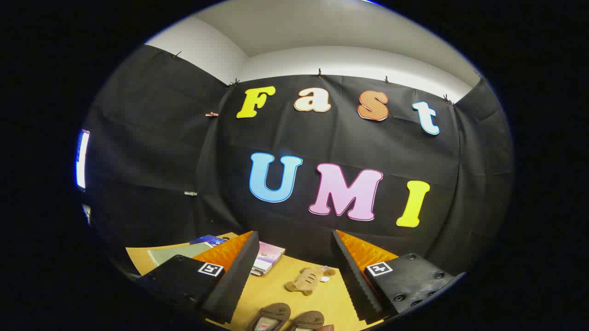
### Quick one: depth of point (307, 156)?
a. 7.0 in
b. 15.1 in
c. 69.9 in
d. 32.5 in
d

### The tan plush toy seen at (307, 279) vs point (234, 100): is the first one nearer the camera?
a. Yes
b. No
a

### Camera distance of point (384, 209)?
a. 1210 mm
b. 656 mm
b

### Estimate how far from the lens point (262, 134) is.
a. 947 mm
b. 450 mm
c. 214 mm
a

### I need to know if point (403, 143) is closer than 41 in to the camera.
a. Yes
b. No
a

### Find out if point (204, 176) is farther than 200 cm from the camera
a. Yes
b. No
b

